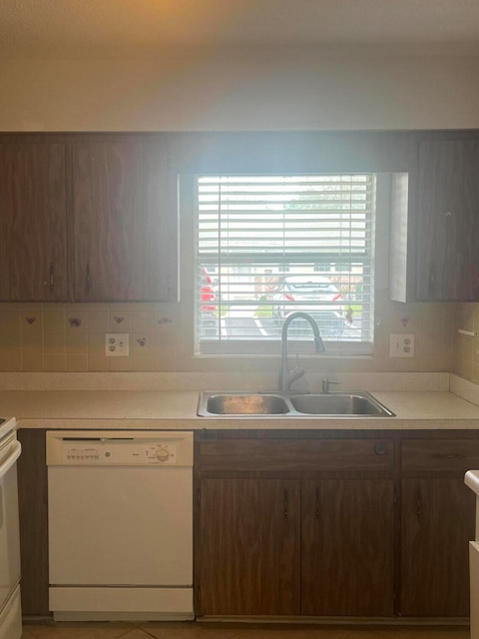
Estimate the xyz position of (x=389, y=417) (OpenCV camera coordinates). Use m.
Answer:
(0.64, 0.42, 2.58)

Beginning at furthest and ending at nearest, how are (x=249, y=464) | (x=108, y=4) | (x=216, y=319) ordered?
(x=216, y=319) > (x=249, y=464) > (x=108, y=4)

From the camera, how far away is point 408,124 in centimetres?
279

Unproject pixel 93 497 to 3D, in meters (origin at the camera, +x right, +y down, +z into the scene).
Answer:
(-0.63, 0.76, 2.52)

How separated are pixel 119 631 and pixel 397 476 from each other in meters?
1.37

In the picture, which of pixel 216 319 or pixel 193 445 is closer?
pixel 193 445

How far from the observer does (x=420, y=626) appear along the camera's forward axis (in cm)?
265

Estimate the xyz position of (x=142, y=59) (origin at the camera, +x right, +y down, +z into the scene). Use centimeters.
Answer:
(-46, -123, 272)

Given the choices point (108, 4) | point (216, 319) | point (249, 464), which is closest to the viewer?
point (108, 4)

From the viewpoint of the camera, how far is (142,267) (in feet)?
9.17

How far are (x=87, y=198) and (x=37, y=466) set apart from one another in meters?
1.24

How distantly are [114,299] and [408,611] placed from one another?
6.24ft

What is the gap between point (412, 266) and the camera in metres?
2.85

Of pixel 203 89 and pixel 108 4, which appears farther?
pixel 203 89

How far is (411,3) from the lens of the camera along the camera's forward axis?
221 centimetres

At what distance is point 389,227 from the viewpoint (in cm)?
310

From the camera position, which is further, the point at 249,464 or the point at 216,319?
the point at 216,319

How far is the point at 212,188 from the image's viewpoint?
10.1 feet

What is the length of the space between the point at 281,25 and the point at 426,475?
1.99m

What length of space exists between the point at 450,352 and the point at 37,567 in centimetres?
226

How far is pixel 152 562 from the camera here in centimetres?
256

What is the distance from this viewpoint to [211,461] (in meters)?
2.54

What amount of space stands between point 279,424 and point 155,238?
3.43 ft
